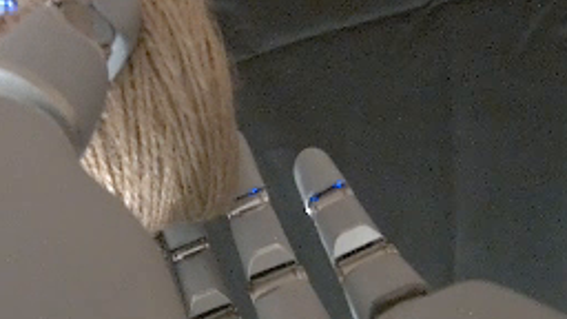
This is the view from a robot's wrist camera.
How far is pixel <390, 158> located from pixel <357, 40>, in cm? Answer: 10.4 centimetres
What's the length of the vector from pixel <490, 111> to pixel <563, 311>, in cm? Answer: 13.9 centimetres
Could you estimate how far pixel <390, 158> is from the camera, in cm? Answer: 45.9 centimetres
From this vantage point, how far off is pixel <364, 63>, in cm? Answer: 48.4 centimetres
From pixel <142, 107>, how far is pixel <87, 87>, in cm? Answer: 3.4 centimetres
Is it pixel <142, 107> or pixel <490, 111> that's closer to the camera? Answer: pixel <142, 107>
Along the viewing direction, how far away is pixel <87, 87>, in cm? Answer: 8.3 centimetres
